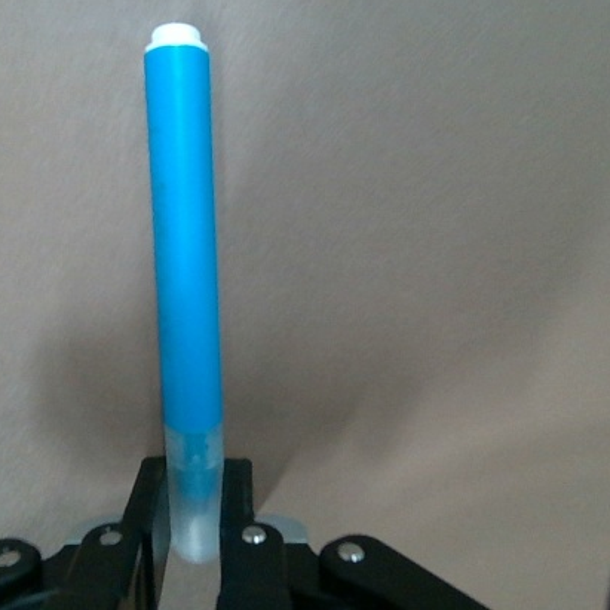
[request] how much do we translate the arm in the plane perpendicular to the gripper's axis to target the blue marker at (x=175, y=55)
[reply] 0.2cm to the left and 11.3cm up
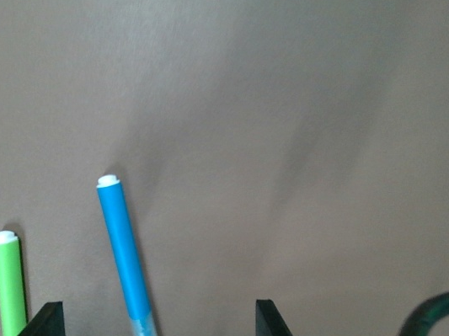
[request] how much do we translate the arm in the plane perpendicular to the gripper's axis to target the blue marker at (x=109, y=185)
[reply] 3.3cm to the left and 5.6cm up
